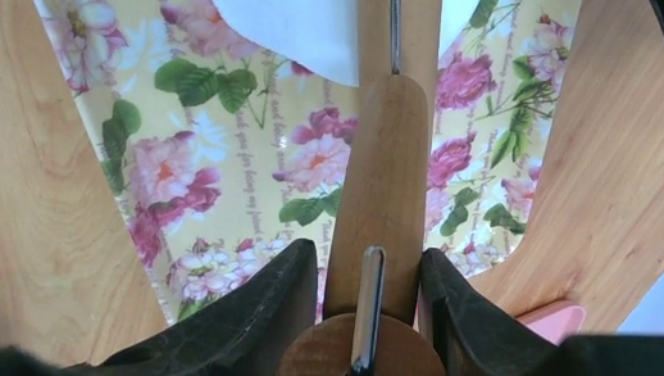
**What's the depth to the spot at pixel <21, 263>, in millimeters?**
236 millimeters

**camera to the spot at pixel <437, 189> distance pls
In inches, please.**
11.9 inches

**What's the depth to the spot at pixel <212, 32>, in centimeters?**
20.3 centimeters

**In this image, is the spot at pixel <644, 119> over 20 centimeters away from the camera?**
yes

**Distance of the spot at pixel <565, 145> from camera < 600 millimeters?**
yes

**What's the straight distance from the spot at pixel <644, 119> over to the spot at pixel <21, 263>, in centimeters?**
36.3 centimeters

